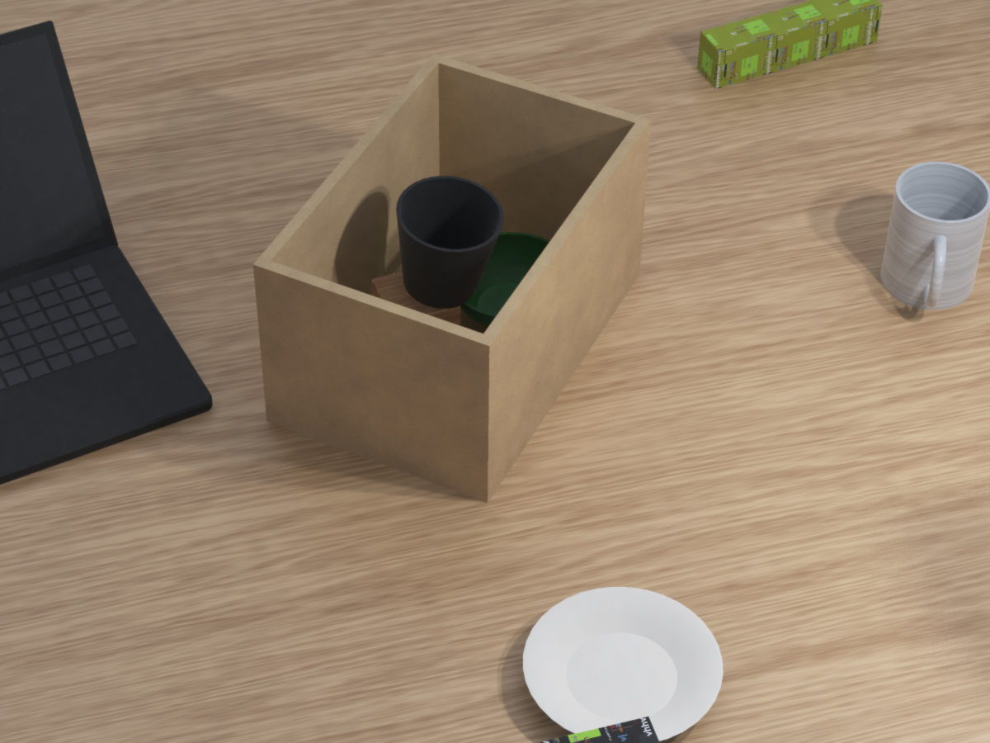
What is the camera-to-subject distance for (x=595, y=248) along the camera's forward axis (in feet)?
5.958

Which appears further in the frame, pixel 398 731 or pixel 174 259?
pixel 174 259

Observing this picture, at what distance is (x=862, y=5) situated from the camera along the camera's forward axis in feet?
7.146

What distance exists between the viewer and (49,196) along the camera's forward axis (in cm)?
193.5

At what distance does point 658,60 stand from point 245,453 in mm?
639

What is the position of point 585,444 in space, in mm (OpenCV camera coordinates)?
(73, 59, 1816)

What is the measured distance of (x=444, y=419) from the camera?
1728 mm

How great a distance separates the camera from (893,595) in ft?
5.597

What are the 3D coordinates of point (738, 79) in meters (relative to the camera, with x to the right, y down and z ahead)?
(0.233, -0.279, 2.159)

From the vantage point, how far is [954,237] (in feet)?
6.160

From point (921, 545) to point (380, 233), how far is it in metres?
0.519

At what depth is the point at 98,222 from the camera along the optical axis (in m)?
1.956

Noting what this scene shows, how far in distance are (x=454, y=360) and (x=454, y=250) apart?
12.9 centimetres

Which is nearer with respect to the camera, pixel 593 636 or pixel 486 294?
pixel 593 636

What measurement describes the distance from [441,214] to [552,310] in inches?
5.80

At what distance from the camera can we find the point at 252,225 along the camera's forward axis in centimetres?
200.5

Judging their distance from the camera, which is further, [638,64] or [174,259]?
[638,64]

